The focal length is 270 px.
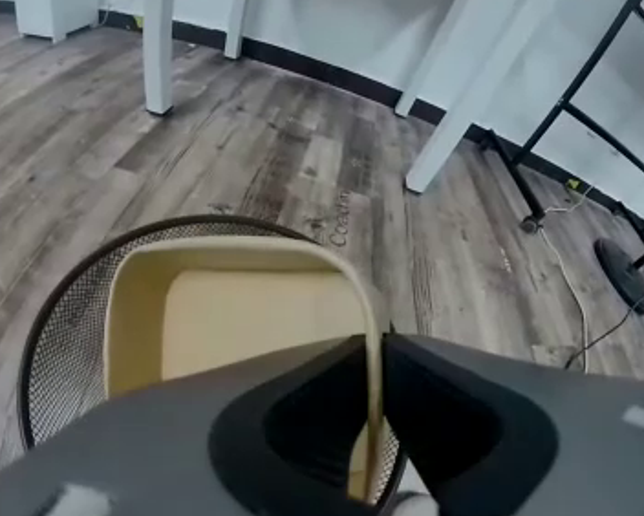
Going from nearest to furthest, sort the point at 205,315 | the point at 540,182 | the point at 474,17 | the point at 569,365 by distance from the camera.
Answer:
the point at 205,315
the point at 569,365
the point at 474,17
the point at 540,182

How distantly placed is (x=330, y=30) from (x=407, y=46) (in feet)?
1.021

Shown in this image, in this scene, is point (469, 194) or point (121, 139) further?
point (469, 194)

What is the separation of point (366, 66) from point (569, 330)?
46.00 inches

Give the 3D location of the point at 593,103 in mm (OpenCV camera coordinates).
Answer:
(1272, -683, 772)

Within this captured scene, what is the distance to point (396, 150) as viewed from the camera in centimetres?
84.2

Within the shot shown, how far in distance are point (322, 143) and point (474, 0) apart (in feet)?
2.642

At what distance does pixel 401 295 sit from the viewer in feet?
1.747

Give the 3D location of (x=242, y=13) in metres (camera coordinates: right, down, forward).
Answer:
(-0.338, -0.866, 0.769)

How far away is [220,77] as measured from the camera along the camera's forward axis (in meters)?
0.826

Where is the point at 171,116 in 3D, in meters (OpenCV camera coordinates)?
(-0.422, -0.359, 0.654)

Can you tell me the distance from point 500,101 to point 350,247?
1034 mm

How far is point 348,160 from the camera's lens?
740mm

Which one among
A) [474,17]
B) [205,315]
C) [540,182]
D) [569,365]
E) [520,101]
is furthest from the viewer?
[540,182]

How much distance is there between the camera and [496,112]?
96.3 centimetres

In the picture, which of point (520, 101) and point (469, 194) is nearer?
point (469, 194)

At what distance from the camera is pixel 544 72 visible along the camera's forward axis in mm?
755

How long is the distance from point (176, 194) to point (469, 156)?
41.98 inches

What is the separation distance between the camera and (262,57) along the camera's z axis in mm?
955

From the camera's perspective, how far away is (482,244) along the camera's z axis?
0.683 metres

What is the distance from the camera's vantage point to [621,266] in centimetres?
78.1

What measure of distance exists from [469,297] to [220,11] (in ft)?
4.360
